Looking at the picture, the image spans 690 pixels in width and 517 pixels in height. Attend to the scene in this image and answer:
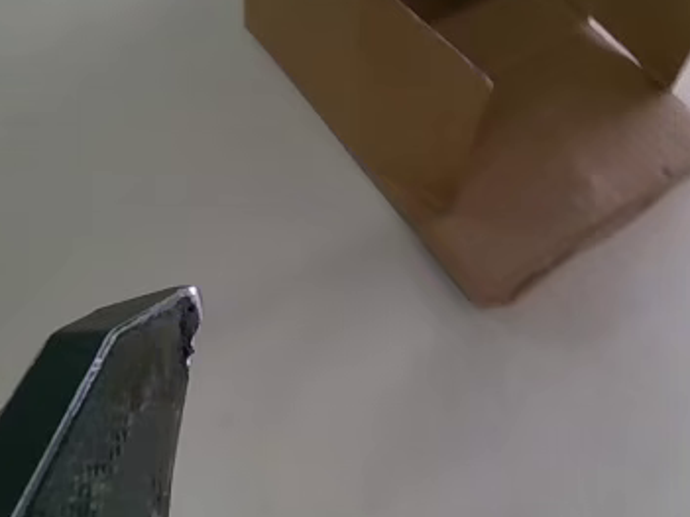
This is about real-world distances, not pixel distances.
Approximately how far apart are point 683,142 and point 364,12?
110mm

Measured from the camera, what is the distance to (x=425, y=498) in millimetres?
185

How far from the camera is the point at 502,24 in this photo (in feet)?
0.843

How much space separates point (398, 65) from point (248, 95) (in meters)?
0.077

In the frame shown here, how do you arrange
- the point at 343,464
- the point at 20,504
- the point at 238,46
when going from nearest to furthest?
the point at 20,504
the point at 343,464
the point at 238,46

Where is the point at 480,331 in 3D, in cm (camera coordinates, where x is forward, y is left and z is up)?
(20.7, -3.7, -2.0)

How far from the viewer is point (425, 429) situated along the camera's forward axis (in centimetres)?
19.4

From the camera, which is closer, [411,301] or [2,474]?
[2,474]

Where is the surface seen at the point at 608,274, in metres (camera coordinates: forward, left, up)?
(0.214, -0.075, -0.005)

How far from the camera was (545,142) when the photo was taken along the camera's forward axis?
0.232m

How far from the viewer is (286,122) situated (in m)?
0.247

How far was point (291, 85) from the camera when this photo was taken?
0.254 meters

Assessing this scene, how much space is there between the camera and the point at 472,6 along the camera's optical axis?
0.261m

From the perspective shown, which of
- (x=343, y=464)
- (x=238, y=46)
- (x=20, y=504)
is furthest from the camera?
(x=238, y=46)

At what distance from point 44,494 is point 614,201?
0.192 meters

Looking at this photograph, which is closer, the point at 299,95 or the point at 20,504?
the point at 20,504

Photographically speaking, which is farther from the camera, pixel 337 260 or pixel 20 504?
pixel 337 260

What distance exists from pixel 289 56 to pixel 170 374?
0.168 metres

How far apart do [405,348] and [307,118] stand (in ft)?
0.277

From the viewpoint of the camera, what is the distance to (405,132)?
0.672ft

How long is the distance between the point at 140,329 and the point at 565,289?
15.3cm

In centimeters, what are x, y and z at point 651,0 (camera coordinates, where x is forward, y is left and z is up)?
(22.9, -9.3, 7.9)

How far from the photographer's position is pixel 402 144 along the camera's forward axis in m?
0.210
